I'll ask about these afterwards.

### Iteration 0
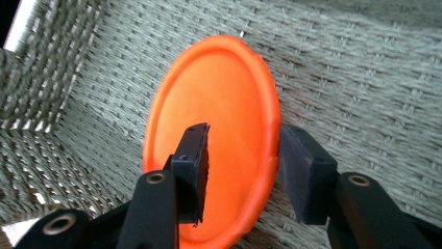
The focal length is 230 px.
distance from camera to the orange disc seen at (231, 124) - 158 millimeters.
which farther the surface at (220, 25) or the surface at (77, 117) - The surface at (77, 117).
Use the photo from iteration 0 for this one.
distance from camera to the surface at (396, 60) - 143 millimeters.

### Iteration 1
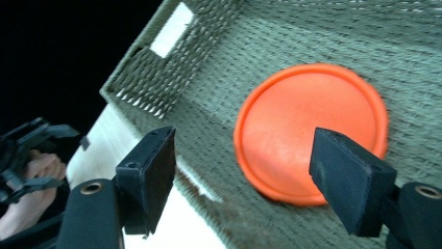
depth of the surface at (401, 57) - 218 millimeters.
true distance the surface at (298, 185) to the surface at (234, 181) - 83 millimeters.
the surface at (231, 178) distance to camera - 276 millimeters.

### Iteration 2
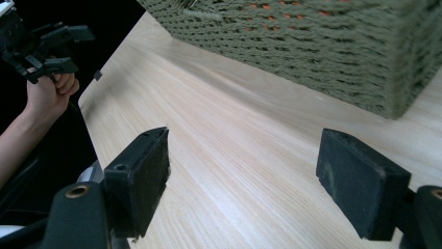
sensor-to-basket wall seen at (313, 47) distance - 151 millimeters.
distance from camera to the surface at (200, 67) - 327 millimeters.
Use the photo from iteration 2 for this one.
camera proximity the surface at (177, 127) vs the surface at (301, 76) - The surface at (301, 76).
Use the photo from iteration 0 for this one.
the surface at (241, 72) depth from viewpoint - 151 millimeters.
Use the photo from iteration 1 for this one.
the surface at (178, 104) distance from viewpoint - 379 millimeters.
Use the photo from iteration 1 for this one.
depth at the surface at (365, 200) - 67 millimeters.
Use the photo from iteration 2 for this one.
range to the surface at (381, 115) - 163 millimeters.
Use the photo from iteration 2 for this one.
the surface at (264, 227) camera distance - 177 millimeters.
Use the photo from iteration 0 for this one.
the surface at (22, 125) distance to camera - 253 millimeters.
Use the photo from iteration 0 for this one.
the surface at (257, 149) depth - 129 millimeters.
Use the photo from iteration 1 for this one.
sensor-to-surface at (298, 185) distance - 215 millimeters.
